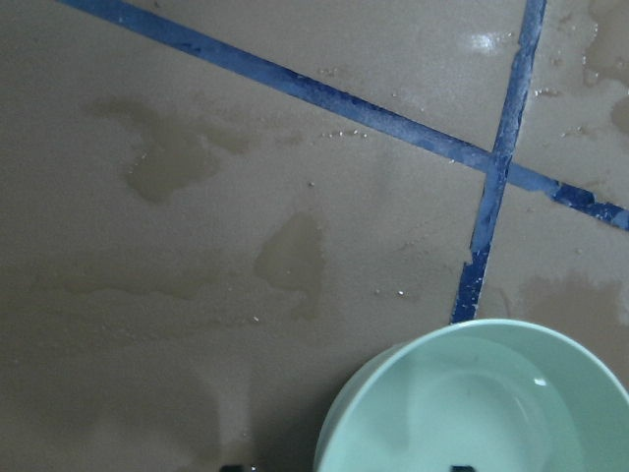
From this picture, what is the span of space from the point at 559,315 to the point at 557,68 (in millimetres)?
116

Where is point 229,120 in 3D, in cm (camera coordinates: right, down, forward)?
(-3.4, -4.6, 18.0)

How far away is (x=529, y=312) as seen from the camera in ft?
0.65

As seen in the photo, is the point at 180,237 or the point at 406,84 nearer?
the point at 180,237

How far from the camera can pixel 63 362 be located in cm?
15.8

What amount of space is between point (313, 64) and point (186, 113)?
0.184 ft

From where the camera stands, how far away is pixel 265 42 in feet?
0.61

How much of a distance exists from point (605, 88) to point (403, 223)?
0.419 ft

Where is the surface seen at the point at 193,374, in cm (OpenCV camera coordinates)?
(-4.4, 4.9, 16.6)

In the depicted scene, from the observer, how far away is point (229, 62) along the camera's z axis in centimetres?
18.2

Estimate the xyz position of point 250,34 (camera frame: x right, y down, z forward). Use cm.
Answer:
(-2.6, -8.3, 18.5)

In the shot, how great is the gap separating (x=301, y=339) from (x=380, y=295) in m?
0.04

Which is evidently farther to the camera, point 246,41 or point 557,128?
point 557,128

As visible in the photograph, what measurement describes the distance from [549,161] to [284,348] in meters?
0.15

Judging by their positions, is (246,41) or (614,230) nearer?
(246,41)

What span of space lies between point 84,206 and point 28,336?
4.8 centimetres

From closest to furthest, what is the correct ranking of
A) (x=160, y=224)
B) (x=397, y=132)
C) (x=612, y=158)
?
(x=160, y=224) < (x=397, y=132) < (x=612, y=158)

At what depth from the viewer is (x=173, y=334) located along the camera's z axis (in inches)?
6.55

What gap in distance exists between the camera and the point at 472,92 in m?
0.20

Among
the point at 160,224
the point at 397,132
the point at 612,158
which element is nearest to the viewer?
the point at 160,224

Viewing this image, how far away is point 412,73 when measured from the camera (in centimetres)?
19.9

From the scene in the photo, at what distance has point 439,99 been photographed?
0.658 ft

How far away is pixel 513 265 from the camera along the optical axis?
19.9cm
